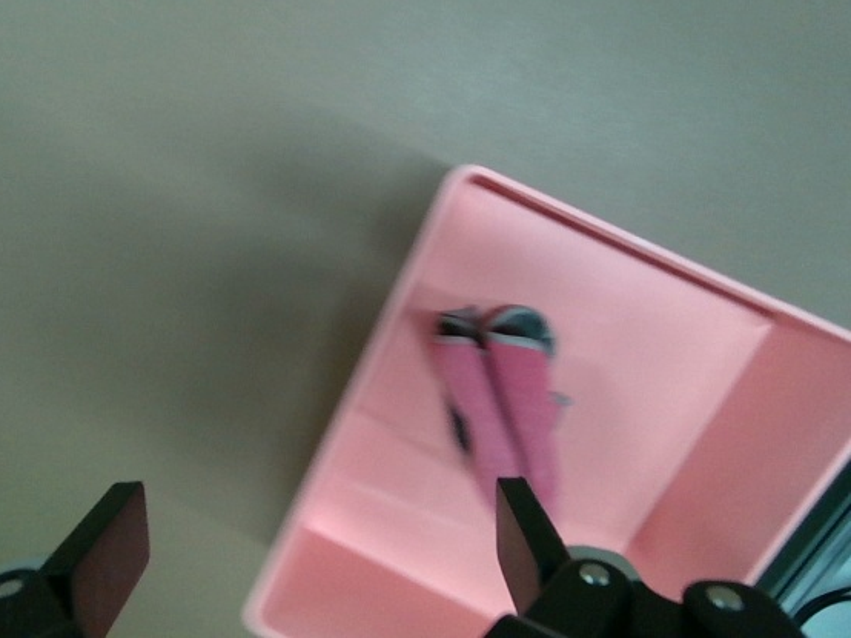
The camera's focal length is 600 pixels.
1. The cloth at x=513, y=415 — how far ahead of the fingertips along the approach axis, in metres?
0.214 m
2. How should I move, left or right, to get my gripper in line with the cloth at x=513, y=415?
Right
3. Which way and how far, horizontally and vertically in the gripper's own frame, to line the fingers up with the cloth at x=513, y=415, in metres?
0.110 m to the right, 0.059 m down
